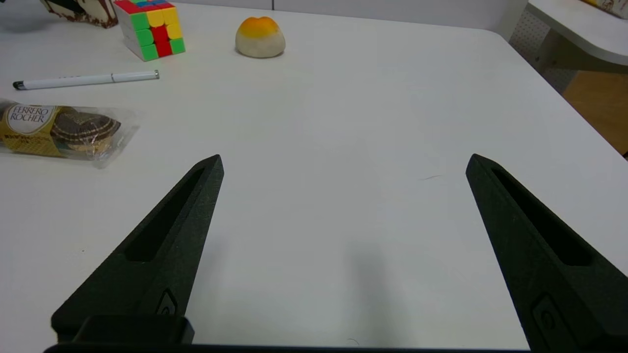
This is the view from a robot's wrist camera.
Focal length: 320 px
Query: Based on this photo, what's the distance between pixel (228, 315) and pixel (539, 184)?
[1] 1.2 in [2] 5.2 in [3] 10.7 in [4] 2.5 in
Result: 3
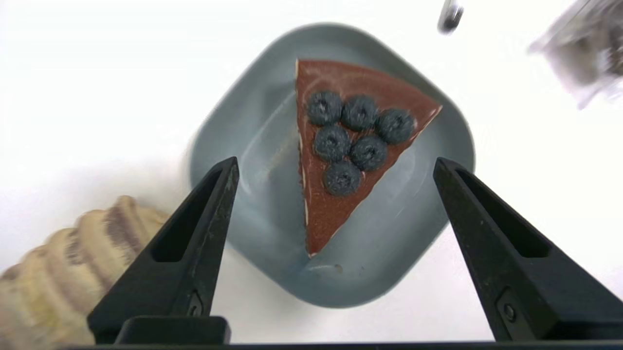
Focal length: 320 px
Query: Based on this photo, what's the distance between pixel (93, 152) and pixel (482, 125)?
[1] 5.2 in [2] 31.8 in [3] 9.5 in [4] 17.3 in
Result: 3
